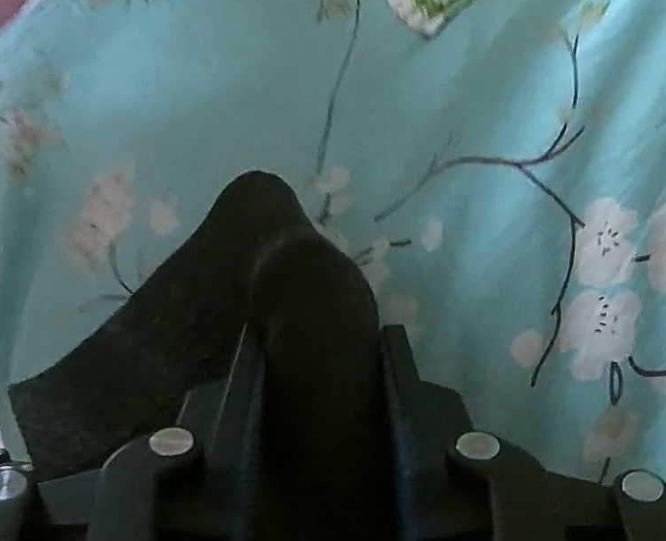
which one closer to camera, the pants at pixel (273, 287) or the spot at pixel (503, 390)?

pants at pixel (273, 287)

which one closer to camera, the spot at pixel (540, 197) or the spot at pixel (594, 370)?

spot at pixel (594, 370)

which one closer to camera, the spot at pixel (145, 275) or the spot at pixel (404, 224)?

spot at pixel (404, 224)

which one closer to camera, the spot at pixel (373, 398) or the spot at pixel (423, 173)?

spot at pixel (373, 398)

